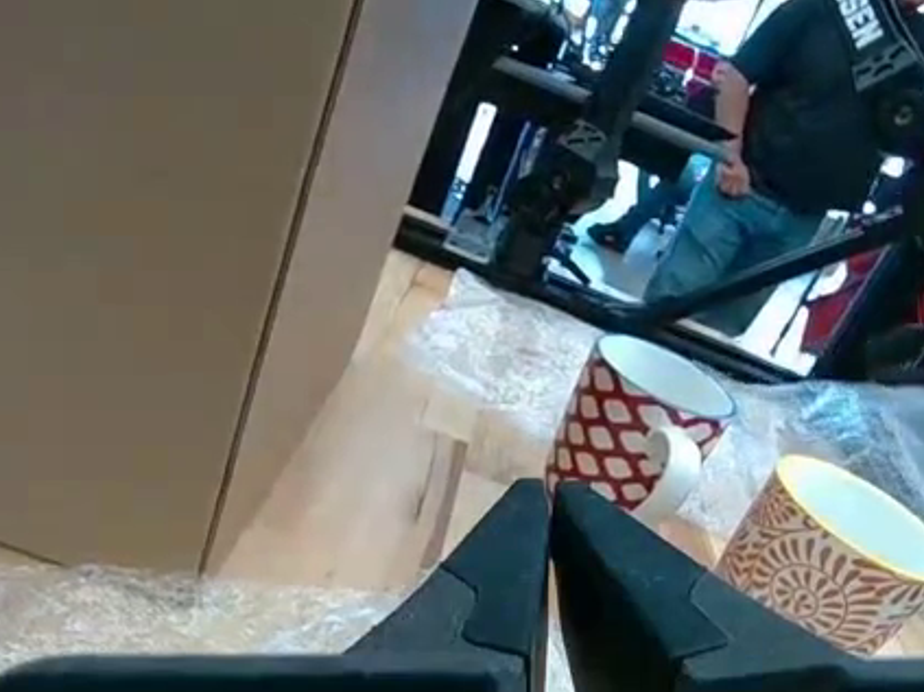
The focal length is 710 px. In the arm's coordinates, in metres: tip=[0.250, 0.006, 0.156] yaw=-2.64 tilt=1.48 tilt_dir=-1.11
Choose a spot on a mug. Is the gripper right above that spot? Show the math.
Mug: at (649, 409)
Spot straight below the gripper: below the picture
Error right in the picture ≈ 0.097 m
Error up in the picture ≈ 0.218 m
Picture right, in the arm's axes = (cos(yaw), sin(yaw)) = (cos(-2.64), sin(-2.64)) = (-0.877, -0.481)
Picture up, in the arm's axes = (-sin(yaw), cos(yaw)) = (0.481, -0.877)
Move = error right * picture right + error up * picture up = 0.097 * (-0.877, -0.481) + 0.218 * (0.481, -0.877) = (0.020, -0.238) m
New position = tip + move = (0.250, 0.006) + (0.020, -0.238) = (0.270, -0.232) m
Length of the move = sqrt(0.020^2 + (-0.238)^2) = 0.239 m
Lined up (within 0.02 m)? 0.239 >= 0.02, so no
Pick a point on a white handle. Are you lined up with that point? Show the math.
White handle: at (673, 450)
Spot straight below the gripper: below the picture
Error right in the picture ≈ 0.113 m
Error up in the picture ≈ 0.207 m
Picture right, in the arm's axes = (cos(yaw), sin(yaw)) = (cos(-2.64), sin(-2.64)) = (-0.877, -0.481)
Picture up, in the arm's axes = (-sin(yaw), cos(yaw)) = (0.481, -0.877)
Move = error right * picture right + error up * picture up = 0.113 * (-0.877, -0.481) + 0.207 * (0.481, -0.877) = (0.000, -0.236) m
New position = tip + move = (0.250, 0.006) + (0.000, -0.236) = (0.250, -0.230) m
Length of the move = sqrt(0.000^2 + (-0.236)^2) = 0.236 m
Lined up (within 0.02 m)? 0.236 >= 0.02, so no
